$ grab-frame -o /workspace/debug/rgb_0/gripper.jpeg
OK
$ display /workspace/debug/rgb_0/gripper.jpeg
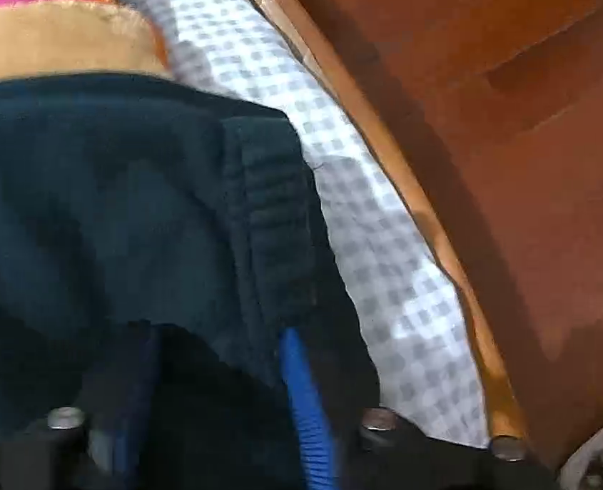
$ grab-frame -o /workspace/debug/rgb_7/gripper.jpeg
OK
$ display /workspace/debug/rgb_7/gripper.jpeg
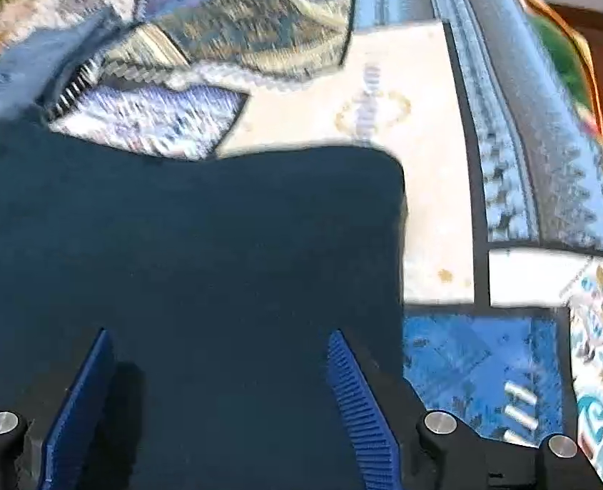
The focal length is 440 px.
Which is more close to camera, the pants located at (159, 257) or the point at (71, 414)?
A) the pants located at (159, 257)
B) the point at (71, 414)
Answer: B
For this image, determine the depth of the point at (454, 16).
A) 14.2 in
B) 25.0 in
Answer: A
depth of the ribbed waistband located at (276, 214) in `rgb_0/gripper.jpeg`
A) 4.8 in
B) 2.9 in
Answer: A
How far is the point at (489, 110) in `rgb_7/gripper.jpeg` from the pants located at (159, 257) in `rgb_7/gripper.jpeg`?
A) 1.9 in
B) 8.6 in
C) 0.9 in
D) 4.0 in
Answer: B
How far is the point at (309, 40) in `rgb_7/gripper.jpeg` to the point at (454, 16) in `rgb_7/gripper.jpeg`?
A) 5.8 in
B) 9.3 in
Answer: A
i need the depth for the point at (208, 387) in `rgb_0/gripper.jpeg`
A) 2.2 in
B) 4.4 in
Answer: B
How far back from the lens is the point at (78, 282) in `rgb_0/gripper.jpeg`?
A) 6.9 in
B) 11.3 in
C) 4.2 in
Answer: C
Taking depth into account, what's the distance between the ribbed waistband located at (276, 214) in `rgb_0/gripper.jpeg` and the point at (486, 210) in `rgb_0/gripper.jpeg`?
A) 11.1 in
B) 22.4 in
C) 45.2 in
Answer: B
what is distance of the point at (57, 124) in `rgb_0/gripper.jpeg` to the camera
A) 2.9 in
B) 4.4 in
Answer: B
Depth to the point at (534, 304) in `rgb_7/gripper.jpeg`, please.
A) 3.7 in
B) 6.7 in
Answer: B
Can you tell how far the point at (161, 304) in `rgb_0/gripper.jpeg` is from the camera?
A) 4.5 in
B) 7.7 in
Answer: A
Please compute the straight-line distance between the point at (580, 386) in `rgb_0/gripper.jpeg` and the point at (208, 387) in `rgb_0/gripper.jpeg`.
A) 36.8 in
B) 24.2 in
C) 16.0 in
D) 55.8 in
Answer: B
